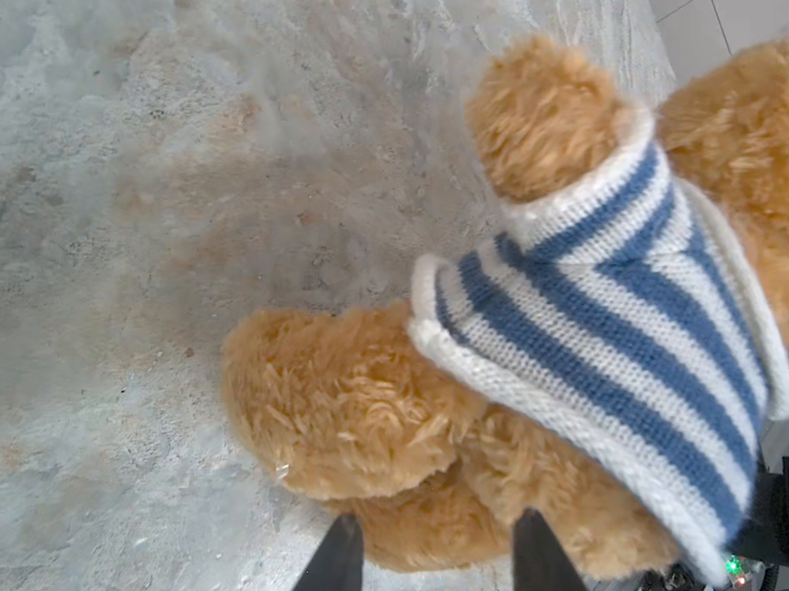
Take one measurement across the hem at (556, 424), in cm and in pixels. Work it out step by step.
Real span ~ 9.9 cm
Endpoints: (416, 312), (722, 556)
Span in the image = sqrt((722 - 416)**2 + (556 - 312)**2) = 391 px
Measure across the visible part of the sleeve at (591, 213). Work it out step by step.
Real span ~ 4.7 cm
Endpoints: (532, 259), (665, 159)
Span in the image = sqrt((665 - 532)**2 + (259 - 159)**2) = 166 px
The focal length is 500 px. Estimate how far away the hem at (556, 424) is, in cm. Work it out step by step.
Distance = focal length * real span / span in the image = 500 * 9.9 / 391 = 12.7 cm
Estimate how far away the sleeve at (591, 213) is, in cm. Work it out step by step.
Distance = focal length * real span / span in the image = 500 * 4.7 / 166 = 14.2 cm
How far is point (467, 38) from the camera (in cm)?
39.8
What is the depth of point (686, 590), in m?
0.39
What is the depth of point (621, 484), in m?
0.13
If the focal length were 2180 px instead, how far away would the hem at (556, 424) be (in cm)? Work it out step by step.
Distance = focal length * real span / span in the image = 2180 * 9.9 / 391 = 55.2 cm
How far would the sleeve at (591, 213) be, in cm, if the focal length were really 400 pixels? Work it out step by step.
Distance = focal length * real span / span in the image = 400 * 4.7 / 166 = 11.3 cm
